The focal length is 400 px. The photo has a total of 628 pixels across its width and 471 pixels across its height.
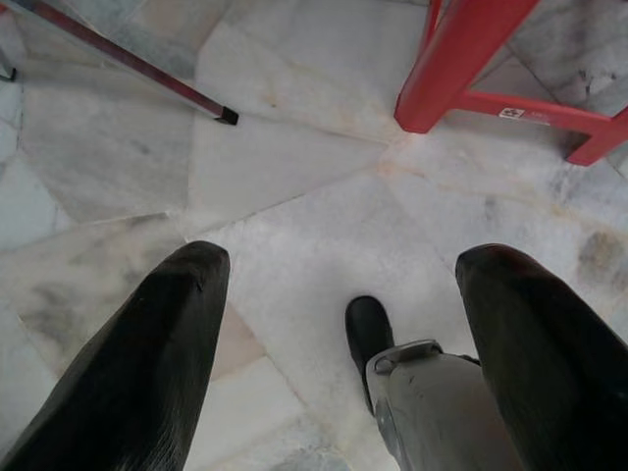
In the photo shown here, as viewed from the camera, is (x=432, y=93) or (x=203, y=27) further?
(x=203, y=27)

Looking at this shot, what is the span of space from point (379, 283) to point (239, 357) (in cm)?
25.6

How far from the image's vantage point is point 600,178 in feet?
2.162

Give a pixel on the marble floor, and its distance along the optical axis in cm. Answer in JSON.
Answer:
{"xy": [294, 156], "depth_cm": 67.3}

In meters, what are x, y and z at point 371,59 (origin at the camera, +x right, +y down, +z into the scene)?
(0.090, -0.302, 0.682)

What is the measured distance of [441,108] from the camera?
0.577 m

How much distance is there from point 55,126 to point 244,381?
1.792 ft

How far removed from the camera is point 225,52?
2.272 feet

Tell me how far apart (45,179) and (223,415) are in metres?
0.502

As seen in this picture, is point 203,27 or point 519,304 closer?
point 519,304

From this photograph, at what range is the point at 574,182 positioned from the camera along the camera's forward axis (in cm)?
65.9

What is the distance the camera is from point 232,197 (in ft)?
2.197

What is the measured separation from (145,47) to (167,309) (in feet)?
2.532

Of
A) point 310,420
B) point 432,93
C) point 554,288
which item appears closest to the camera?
point 554,288

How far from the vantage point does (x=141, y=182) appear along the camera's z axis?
2.221ft

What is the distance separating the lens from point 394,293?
649 millimetres

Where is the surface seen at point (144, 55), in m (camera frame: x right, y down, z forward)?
(-0.306, -0.316, 0.697)

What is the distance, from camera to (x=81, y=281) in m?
0.667
